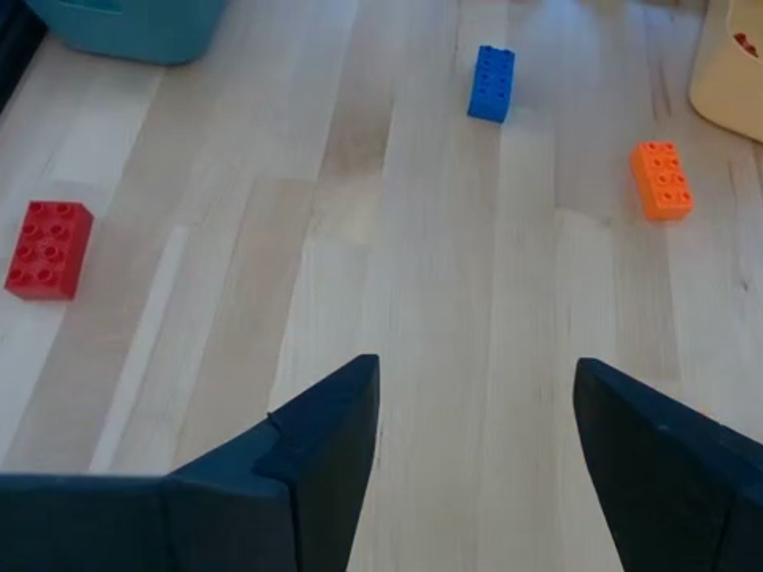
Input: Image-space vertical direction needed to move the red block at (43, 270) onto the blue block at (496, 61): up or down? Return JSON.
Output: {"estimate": "up"}
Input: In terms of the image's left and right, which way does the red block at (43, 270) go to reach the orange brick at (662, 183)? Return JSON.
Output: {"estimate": "right"}
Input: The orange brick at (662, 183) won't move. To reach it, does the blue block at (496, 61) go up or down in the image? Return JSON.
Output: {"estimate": "down"}
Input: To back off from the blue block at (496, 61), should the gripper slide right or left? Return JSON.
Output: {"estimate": "left"}
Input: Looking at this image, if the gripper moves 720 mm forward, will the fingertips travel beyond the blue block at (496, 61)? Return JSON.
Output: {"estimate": true}
